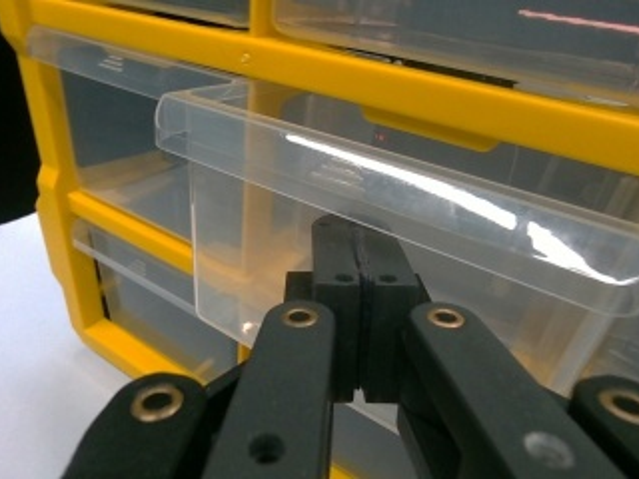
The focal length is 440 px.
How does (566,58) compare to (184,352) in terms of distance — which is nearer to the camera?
(566,58)

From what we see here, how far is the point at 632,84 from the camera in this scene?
0.101 m

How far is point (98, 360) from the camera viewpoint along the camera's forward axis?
0.943 ft

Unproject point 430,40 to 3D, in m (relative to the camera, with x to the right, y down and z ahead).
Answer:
(0.030, -0.054, 0.118)

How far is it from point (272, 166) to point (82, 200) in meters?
0.169

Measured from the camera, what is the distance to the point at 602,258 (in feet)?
0.246

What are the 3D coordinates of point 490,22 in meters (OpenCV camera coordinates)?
(0.044, -0.055, 0.111)

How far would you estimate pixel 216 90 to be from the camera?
0.456 ft

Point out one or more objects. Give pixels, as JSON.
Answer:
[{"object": "clear drawer", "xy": [410, 234]}]

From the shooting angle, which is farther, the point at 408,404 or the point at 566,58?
the point at 566,58

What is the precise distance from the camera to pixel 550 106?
10.5 centimetres

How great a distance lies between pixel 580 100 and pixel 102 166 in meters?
0.206

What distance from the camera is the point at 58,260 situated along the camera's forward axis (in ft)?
0.839

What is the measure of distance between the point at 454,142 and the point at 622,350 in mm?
67

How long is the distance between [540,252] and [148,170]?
175 mm

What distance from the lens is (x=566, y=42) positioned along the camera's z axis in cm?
10.5

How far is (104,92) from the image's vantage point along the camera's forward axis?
19.6 centimetres

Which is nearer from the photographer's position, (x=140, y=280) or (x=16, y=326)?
(x=140, y=280)
